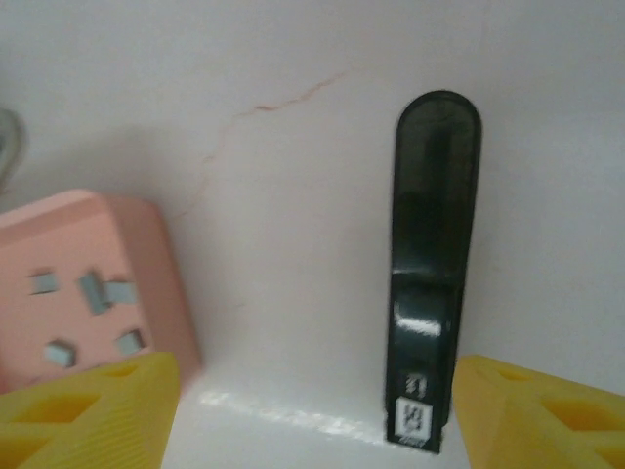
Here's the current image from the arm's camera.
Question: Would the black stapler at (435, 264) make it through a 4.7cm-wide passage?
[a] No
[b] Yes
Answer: [b] Yes

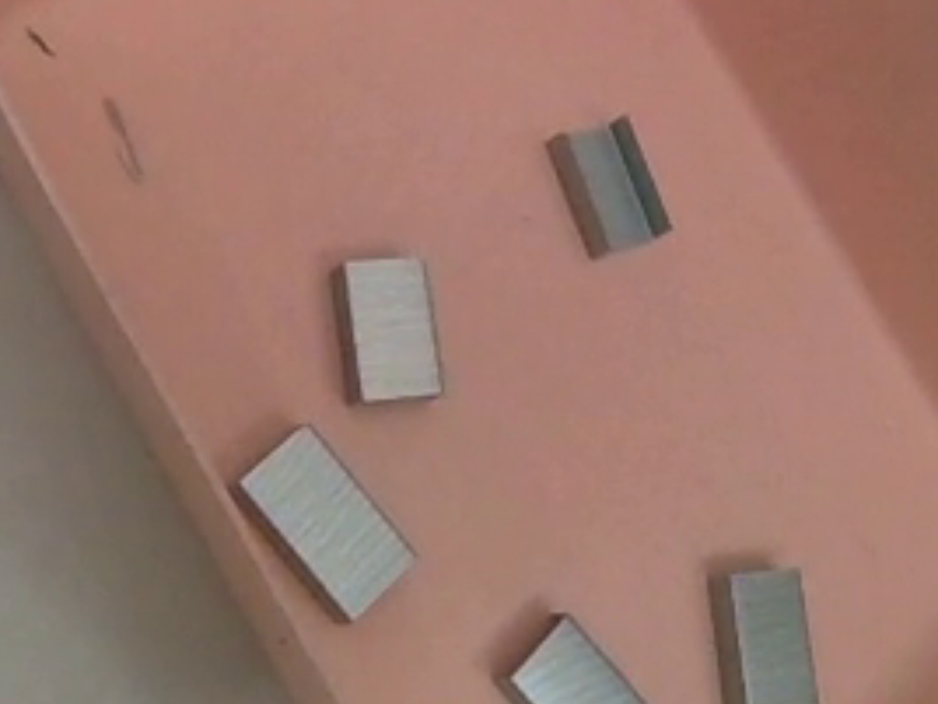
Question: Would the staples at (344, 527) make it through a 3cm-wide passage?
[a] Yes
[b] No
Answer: [a] Yes

